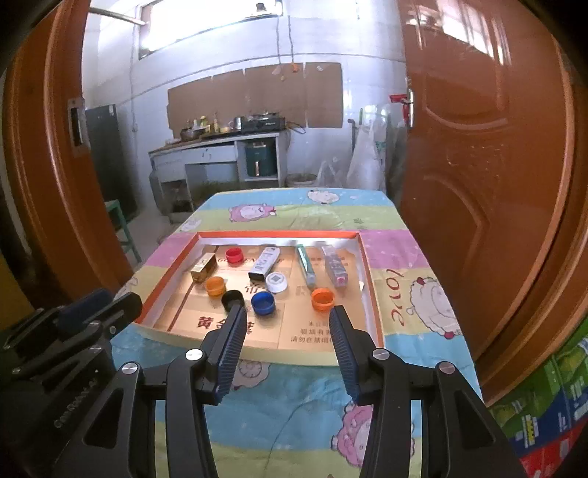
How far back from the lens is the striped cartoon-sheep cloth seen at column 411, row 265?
~34.8 centimetres

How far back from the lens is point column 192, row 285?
~33.0 centimetres

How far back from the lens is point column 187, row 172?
~177.3 centimetres

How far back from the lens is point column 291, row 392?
~19.5 centimetres

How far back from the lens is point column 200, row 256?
~40.3 centimetres

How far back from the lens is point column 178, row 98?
~178.0 centimetres

